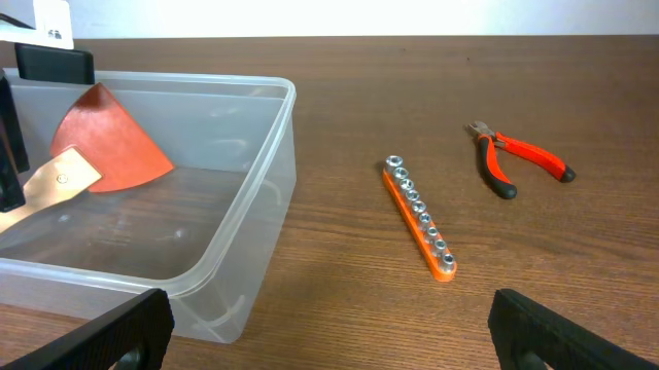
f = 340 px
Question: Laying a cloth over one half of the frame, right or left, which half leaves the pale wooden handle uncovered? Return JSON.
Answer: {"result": "right"}

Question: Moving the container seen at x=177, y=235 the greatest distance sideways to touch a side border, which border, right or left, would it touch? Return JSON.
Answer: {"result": "right"}

